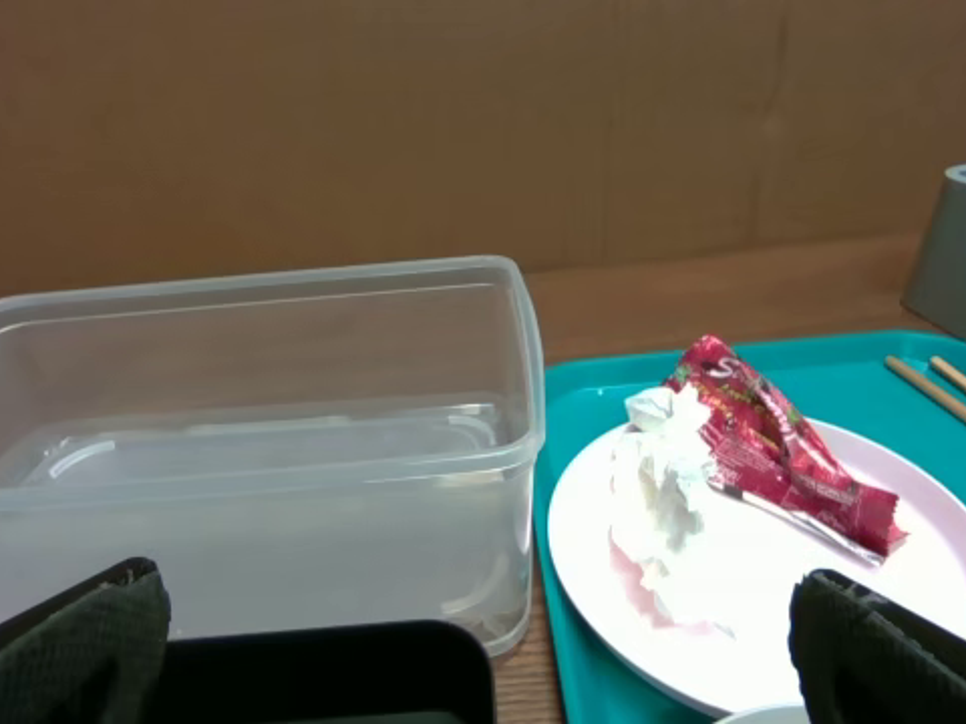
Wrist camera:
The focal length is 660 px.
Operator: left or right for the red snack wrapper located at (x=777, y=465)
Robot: right
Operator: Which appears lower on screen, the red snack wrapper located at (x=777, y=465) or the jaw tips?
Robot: the jaw tips
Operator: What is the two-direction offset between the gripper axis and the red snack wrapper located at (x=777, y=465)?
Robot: 14.6 cm to the right; 11.4 cm down
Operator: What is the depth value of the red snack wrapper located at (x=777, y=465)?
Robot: 32.2 cm
